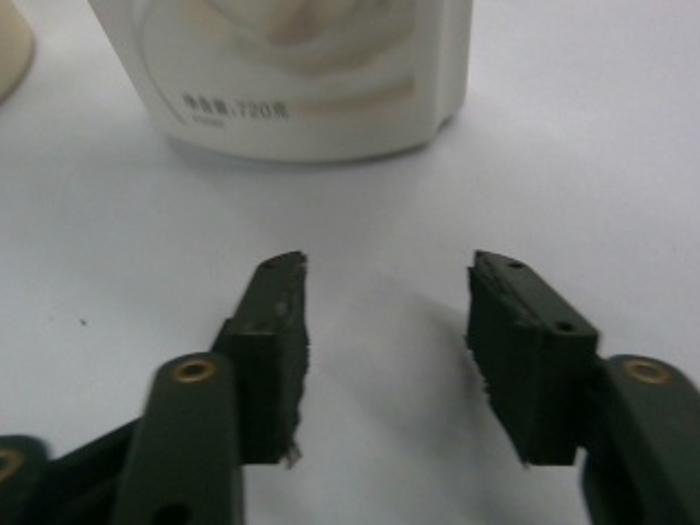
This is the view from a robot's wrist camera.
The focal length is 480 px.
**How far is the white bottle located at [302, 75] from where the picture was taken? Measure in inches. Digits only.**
4.6

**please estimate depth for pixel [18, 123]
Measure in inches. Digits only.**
6.4

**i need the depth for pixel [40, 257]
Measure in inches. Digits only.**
5.4

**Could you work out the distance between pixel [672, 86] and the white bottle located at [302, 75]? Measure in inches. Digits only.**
4.8

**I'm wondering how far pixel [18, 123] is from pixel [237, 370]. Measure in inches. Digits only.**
5.9

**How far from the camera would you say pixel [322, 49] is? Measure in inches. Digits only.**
4.3

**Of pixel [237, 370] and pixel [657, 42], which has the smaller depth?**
pixel [237, 370]

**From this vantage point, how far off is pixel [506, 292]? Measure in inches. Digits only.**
3.2

